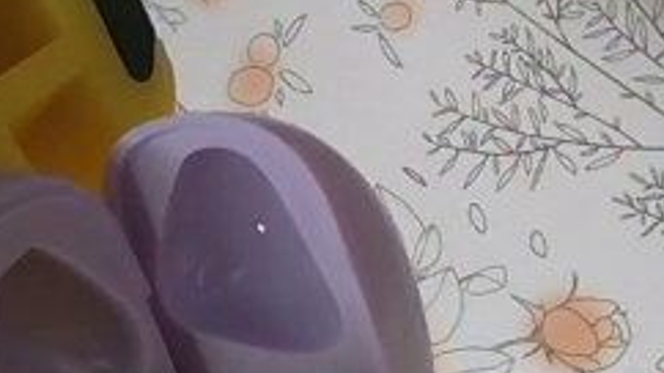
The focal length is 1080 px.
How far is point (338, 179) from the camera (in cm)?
8.4
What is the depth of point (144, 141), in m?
0.084
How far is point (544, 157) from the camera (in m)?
0.250
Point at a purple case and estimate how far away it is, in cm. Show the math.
Pixel: (267, 248)
Endpoints: (160, 323), (394, 230)
Size in pixels = sqrt((394 - 160)^2 + (323 - 230)^2) = 252 px
Real size ≈ 2.1 cm
Depth = focal length * real size / size in pixels = 1080 * 2.1 / 252 = 9.0 cm
